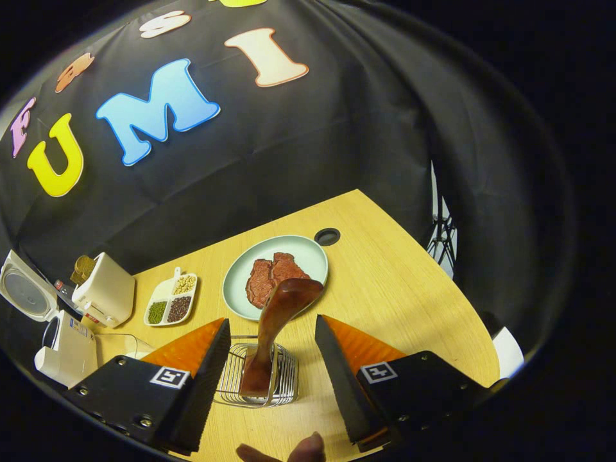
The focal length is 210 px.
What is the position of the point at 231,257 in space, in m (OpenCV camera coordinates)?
(-0.182, 0.073, 0.466)

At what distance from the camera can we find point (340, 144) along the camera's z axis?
0.56m

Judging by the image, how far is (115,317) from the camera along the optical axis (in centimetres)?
30.7

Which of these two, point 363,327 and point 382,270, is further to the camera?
point 382,270

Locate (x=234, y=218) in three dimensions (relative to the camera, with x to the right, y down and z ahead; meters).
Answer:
(-0.227, -0.045, 0.610)

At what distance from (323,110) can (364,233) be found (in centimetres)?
40.1

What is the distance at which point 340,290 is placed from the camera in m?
0.32

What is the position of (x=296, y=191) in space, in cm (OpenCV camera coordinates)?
(-3.1, -13.5, 61.3)

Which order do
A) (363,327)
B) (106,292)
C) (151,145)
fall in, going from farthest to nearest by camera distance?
(151,145) → (106,292) → (363,327)

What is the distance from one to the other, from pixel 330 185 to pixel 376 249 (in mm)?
327

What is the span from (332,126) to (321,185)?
0.693ft

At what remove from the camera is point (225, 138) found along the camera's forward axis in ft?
1.58

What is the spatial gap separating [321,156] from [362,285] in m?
0.43

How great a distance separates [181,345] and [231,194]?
0.55 m

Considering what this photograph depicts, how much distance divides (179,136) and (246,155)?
0.21 meters

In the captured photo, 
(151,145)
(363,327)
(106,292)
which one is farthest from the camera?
(151,145)

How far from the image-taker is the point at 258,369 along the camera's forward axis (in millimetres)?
146

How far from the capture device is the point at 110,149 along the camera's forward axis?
0.35 m

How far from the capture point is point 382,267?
331 millimetres

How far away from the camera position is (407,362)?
0.07 meters

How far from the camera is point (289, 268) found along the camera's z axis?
35.9 cm

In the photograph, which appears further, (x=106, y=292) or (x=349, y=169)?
(x=349, y=169)

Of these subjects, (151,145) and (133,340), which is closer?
(133,340)
